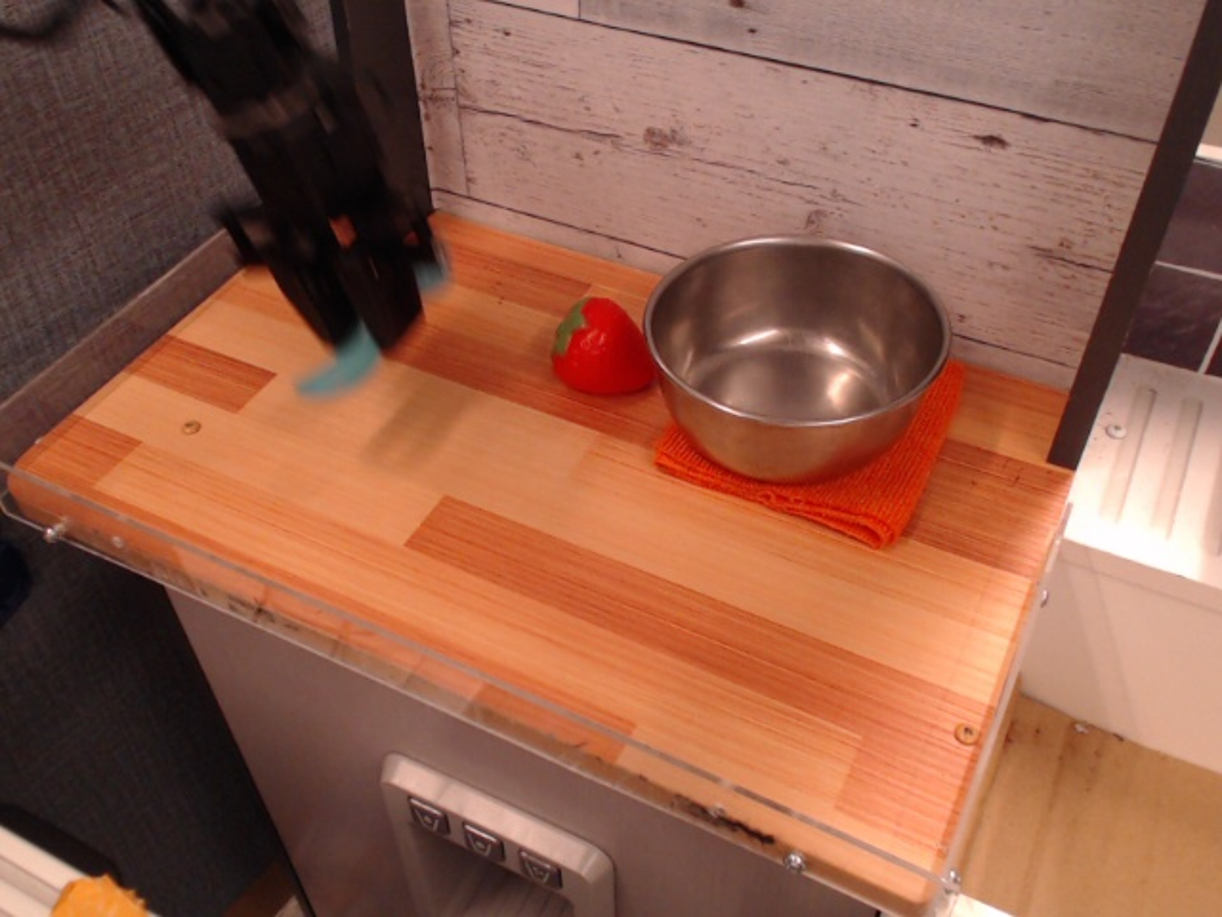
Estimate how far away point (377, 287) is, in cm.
44.7
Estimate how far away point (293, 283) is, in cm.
46.2
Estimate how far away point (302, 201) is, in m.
0.430
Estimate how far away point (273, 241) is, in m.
0.461
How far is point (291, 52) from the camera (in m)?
0.408
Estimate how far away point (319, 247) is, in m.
0.457
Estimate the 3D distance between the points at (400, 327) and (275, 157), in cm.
8.7
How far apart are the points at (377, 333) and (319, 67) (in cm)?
10.2
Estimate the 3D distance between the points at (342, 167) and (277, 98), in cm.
3.9
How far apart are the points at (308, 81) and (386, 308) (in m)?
0.088
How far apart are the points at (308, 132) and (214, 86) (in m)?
0.035
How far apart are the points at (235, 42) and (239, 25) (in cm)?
0.6
